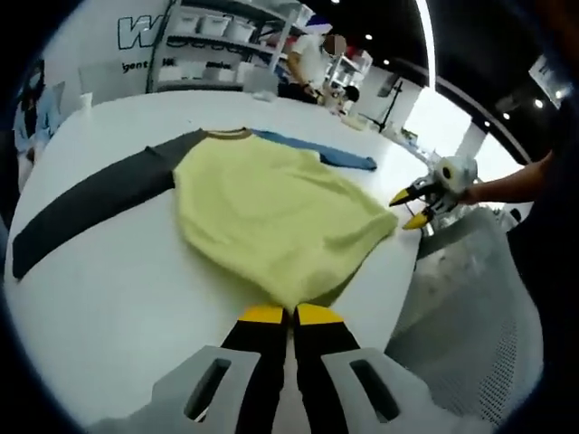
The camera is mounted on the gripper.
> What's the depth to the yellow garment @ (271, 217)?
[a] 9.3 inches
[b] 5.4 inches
[a] 9.3 inches
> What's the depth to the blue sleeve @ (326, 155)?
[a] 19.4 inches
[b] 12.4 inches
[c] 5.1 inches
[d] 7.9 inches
[a] 19.4 inches
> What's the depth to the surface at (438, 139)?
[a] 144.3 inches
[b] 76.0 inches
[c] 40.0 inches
[a] 144.3 inches
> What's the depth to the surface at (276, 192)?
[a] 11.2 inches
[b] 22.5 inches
[a] 11.2 inches
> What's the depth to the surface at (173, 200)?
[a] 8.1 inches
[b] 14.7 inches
[a] 8.1 inches
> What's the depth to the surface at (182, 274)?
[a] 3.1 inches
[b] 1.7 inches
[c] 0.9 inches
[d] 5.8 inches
[d] 5.8 inches
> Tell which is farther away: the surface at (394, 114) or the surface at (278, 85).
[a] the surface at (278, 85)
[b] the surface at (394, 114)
[b] the surface at (394, 114)
